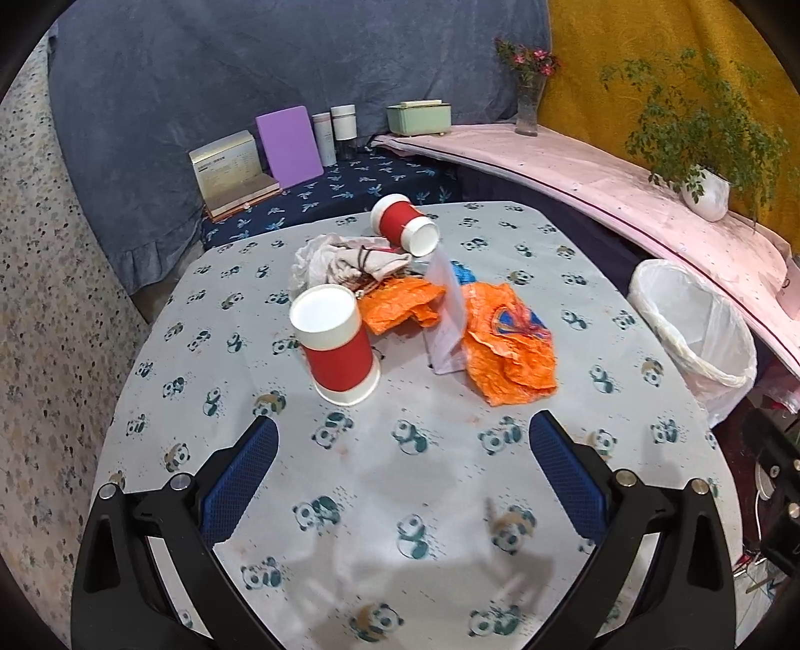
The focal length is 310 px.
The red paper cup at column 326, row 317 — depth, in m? 0.214 metres.
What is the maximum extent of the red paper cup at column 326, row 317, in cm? 10.3 centimetres.
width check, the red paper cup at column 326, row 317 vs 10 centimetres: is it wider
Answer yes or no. No.
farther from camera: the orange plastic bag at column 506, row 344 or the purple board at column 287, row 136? The purple board.
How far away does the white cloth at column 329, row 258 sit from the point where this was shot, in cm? 30.8 centimetres.
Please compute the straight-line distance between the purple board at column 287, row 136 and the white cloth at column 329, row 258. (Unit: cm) 67.7 centimetres.
